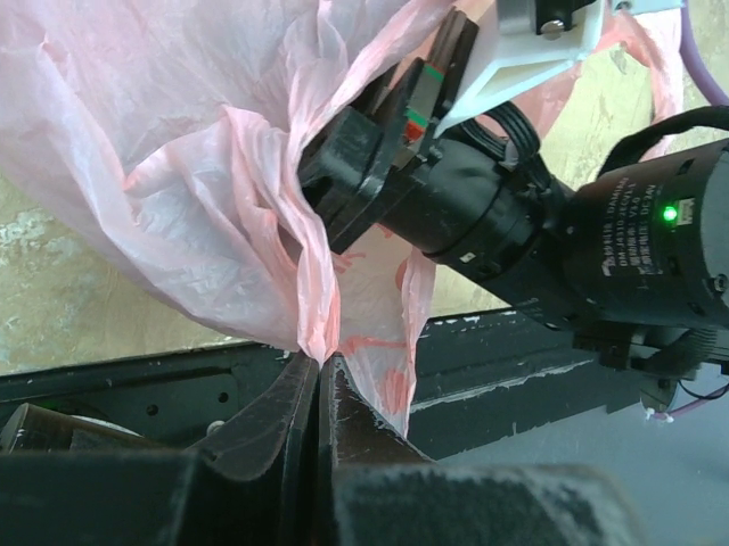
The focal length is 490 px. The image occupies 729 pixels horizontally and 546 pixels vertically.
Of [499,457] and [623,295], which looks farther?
[499,457]

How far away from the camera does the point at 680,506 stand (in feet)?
2.028

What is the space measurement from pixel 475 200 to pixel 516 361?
0.295 m

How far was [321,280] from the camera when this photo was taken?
13.6 cm

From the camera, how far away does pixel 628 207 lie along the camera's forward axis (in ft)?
0.537

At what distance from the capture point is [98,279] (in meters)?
0.257

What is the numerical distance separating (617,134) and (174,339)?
48.7 cm

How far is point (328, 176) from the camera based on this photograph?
138 millimetres

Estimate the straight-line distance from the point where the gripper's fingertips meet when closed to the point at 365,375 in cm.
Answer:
5.1

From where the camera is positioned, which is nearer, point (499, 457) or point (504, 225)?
point (504, 225)

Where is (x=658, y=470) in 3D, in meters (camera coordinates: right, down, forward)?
(0.349, 0.234, 0.584)

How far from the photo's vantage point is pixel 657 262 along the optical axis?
0.152 meters

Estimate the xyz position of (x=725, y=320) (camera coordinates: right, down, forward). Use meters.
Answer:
(0.105, 0.014, 0.145)

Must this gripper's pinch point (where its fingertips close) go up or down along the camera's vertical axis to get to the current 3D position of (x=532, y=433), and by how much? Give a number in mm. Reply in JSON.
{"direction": "down", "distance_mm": 123}

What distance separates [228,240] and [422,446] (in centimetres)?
28.4

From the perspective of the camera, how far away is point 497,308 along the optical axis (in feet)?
1.420

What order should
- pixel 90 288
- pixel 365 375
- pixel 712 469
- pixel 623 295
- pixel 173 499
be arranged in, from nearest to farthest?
pixel 173 499, pixel 623 295, pixel 365 375, pixel 90 288, pixel 712 469

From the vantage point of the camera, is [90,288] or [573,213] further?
[90,288]

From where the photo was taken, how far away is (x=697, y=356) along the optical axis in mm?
216

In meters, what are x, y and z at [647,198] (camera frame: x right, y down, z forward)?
(0.090, -0.024, 0.157)

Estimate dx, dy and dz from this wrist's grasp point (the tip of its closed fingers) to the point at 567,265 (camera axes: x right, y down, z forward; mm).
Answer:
(91, -28, 43)

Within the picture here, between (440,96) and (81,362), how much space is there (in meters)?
0.227

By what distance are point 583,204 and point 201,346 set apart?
219 millimetres

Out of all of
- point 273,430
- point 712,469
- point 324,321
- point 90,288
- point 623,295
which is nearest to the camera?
point 273,430

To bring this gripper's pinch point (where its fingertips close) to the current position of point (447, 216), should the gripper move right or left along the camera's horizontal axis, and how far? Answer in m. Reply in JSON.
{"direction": "right", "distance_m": 0.044}

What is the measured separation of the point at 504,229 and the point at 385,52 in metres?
0.078

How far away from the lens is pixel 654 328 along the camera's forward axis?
21.8cm
